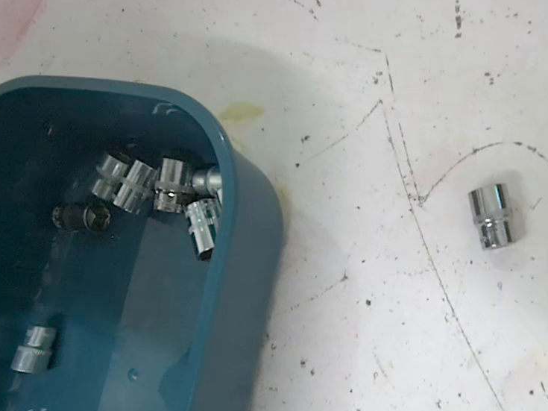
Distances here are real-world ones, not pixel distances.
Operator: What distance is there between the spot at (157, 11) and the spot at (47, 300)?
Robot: 17.1cm
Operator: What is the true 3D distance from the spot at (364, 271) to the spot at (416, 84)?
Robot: 9.2cm
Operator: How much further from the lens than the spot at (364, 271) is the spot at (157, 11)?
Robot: 10.4cm
